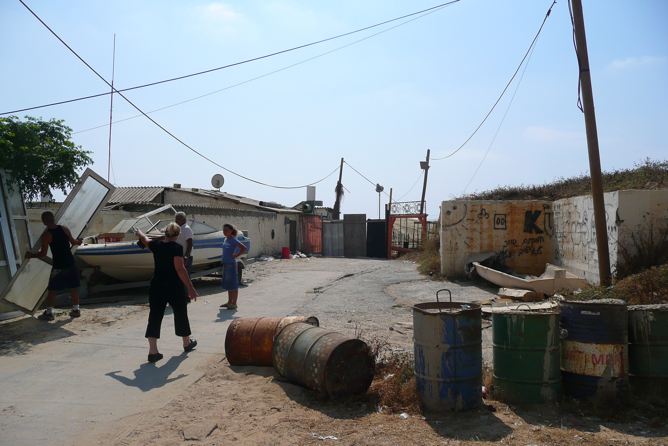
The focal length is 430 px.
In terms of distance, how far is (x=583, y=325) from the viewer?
3.73 m

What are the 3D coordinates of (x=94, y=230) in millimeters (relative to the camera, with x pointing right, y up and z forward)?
(-7108, -219, 12773)

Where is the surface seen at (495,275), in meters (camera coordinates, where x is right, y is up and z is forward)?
(3.90, -1.27, 10.40)

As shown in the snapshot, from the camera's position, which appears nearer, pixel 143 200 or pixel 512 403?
pixel 512 403

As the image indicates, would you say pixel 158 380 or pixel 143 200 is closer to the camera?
pixel 158 380

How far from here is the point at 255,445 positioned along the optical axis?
3.15m

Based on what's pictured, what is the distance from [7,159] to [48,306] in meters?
2.58

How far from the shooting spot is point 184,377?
4543 millimetres

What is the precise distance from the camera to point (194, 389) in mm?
4215

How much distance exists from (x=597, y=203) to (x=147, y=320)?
7605 millimetres

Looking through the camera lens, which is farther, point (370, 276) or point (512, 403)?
point (370, 276)

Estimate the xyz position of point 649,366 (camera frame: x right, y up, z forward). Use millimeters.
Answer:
(2730, -1240, 3721)

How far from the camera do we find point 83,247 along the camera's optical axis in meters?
9.04

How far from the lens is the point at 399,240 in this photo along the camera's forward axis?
23094 millimetres

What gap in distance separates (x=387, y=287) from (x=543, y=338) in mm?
7807

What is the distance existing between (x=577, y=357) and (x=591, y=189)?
28.3ft

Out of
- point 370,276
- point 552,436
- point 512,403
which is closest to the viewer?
point 552,436

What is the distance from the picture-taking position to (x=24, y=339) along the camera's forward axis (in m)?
5.95

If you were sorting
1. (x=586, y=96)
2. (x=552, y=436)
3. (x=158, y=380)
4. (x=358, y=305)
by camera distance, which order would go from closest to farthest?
1. (x=552, y=436)
2. (x=158, y=380)
3. (x=586, y=96)
4. (x=358, y=305)

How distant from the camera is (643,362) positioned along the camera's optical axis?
375 centimetres

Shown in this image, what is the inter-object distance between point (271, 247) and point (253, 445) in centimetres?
1805

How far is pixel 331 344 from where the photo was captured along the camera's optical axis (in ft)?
12.9

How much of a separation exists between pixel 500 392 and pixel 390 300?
5.64 meters
